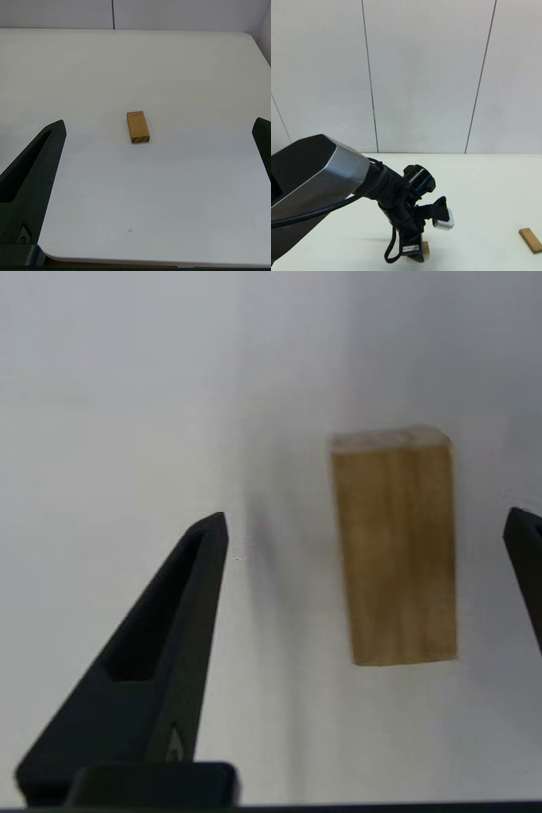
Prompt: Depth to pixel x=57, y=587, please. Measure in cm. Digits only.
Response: 16.8

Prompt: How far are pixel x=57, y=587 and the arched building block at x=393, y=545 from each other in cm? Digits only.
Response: 11.4

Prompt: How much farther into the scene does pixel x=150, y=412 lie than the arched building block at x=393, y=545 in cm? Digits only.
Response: 3.3

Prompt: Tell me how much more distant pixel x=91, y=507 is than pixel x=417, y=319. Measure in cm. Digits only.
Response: 3.4

